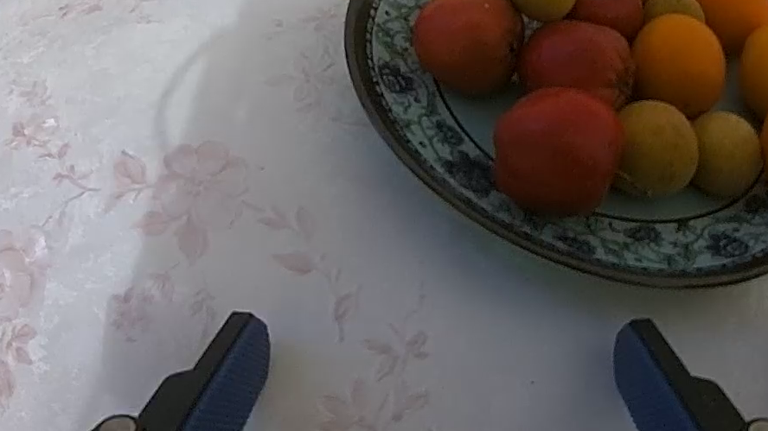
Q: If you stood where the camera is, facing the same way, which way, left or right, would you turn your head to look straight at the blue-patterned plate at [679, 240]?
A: right
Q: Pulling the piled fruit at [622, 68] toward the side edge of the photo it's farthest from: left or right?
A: left
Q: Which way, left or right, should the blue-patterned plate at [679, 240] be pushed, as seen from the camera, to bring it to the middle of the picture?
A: left
